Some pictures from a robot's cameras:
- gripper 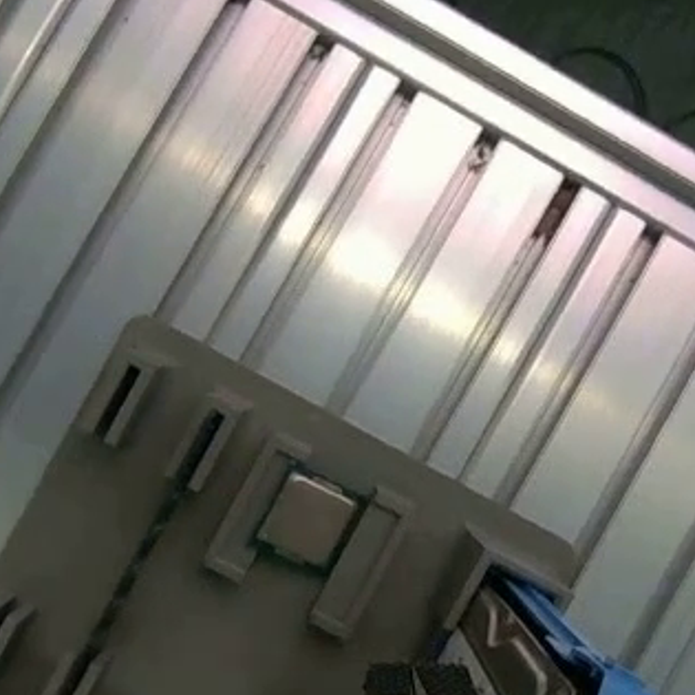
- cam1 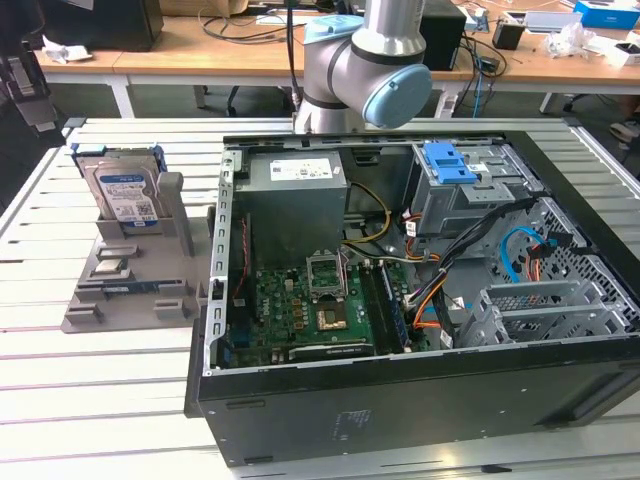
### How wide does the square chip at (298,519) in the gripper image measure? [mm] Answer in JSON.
{"value_mm": 31}

